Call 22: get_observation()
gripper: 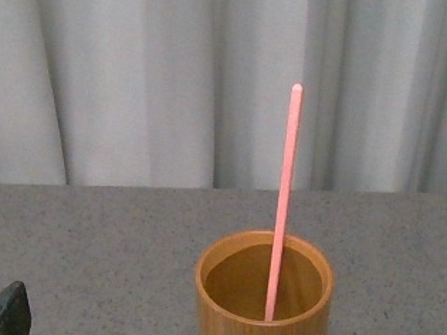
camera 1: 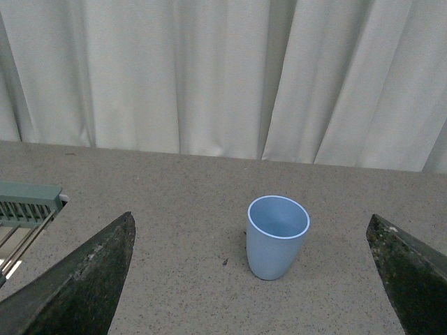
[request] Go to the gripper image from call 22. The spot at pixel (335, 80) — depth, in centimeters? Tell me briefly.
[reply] Depth: 63.5 centimeters.
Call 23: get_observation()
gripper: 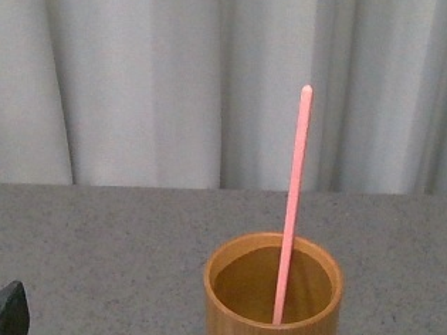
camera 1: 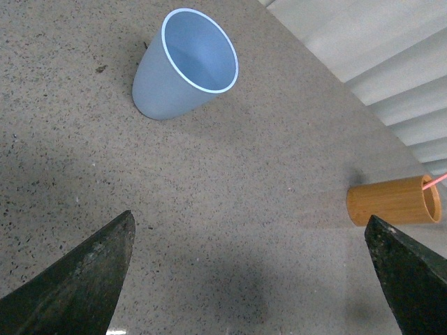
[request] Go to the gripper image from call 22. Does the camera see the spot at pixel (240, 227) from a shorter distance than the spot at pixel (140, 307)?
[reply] no
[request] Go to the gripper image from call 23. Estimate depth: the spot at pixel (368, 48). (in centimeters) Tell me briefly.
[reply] It's 61.0 centimeters away.
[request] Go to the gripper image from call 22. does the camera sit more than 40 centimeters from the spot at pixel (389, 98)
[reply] yes
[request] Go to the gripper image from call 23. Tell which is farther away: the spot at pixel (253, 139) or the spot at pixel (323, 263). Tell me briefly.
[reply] That would be the spot at pixel (253, 139).
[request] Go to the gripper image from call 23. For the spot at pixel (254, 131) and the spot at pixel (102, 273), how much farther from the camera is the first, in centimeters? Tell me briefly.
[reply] The gap is 12.3 centimeters.
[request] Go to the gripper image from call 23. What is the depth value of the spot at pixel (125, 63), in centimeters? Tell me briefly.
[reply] About 57.7 centimeters from the camera.
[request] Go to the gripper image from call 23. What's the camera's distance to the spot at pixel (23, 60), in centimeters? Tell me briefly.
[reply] That's 56.1 centimeters.
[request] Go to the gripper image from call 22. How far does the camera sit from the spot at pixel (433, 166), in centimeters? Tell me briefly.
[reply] Depth: 70.6 centimeters.
